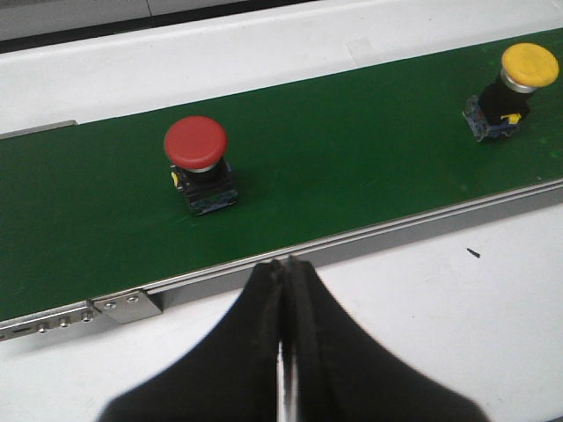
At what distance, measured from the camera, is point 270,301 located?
9.5 cm

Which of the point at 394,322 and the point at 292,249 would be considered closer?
the point at 292,249

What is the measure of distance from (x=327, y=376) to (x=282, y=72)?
1.442 ft

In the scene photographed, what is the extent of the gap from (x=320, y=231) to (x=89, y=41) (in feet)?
1.18

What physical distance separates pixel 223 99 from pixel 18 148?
16.6 cm

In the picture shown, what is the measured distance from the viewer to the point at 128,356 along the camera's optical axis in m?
0.34

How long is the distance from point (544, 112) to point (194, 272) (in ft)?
1.04

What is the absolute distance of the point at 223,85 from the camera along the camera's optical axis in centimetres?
46.5

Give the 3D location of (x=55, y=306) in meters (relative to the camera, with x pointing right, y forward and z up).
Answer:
(-0.149, 0.286, -0.076)

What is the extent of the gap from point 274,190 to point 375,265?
11.9 centimetres

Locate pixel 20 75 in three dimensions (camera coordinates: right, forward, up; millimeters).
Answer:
(-279, 463, 124)

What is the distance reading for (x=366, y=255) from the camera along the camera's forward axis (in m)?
0.38

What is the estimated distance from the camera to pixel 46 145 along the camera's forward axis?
34.4 centimetres

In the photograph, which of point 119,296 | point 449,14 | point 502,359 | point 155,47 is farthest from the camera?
point 449,14

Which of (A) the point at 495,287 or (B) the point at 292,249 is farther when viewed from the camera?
(A) the point at 495,287

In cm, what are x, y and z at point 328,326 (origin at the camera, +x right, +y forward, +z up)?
(0.9, 8.3, -2.6)

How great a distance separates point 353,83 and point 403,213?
128 mm

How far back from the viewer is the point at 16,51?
48.0 cm

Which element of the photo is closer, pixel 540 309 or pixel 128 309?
pixel 128 309

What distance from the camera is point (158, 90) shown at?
459mm

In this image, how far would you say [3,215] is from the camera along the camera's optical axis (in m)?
0.32

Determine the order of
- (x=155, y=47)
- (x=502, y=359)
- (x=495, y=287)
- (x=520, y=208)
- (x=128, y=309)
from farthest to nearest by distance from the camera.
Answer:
(x=155, y=47) → (x=520, y=208) → (x=495, y=287) → (x=502, y=359) → (x=128, y=309)

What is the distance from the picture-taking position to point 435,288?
36.9 cm
